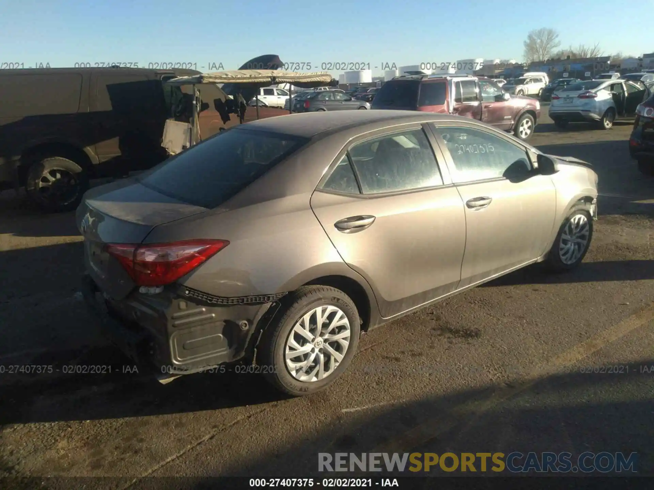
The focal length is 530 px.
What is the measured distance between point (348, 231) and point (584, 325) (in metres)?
2.24

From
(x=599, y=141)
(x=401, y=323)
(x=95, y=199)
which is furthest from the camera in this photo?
(x=599, y=141)

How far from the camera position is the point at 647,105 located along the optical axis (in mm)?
8828

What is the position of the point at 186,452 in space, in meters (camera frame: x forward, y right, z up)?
(2.88, -0.76, -1.13)

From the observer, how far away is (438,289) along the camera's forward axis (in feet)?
12.9

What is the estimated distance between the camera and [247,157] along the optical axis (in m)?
3.53

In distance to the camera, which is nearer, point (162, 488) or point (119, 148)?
point (162, 488)

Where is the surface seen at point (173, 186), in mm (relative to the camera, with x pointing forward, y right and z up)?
(3480, -1003, 384)

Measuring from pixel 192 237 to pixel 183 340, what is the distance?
554 mm

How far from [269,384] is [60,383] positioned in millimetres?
1442

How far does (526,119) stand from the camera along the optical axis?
48.9 feet

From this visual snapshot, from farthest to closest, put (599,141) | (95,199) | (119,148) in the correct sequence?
(599,141), (119,148), (95,199)

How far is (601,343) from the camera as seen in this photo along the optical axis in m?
3.92

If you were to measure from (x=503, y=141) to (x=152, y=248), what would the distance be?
3086 mm

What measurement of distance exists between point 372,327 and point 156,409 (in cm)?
148

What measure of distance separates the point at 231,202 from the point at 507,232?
234cm

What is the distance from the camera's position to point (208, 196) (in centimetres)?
318

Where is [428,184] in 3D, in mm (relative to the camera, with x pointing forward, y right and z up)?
(3820, 727, 434)

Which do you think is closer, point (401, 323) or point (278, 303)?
point (278, 303)

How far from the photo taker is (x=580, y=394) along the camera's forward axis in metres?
3.32

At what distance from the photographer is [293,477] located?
8.90 feet

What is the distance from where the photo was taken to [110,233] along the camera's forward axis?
2.96 metres

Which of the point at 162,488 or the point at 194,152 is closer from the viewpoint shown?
the point at 162,488
